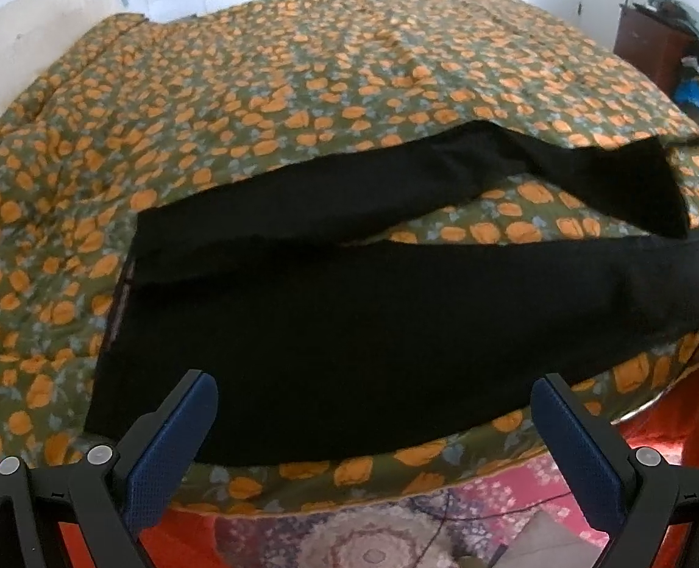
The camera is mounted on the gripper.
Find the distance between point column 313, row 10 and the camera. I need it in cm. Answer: approximately 118.3 cm
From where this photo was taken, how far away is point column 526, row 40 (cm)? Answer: approximately 84.9 cm
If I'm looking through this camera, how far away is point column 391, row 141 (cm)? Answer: approximately 57.2 cm
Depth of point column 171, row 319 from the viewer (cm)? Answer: approximately 39.2 cm
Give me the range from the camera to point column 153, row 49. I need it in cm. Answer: approximately 105.8 cm
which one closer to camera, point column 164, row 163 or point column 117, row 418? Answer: point column 117, row 418
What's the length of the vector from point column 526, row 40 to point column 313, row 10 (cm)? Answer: approximately 82.7 cm
